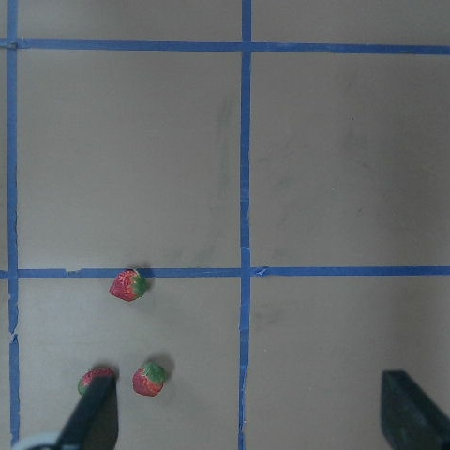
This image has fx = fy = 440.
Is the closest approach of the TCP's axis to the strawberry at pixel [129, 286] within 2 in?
Nope

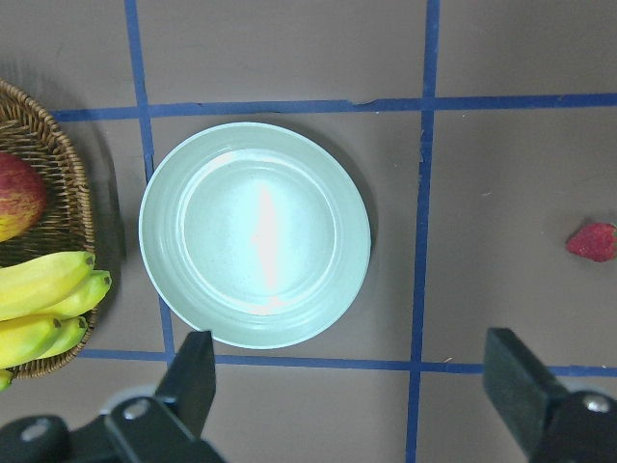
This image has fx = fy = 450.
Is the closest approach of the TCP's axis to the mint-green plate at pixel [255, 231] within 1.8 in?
Nope

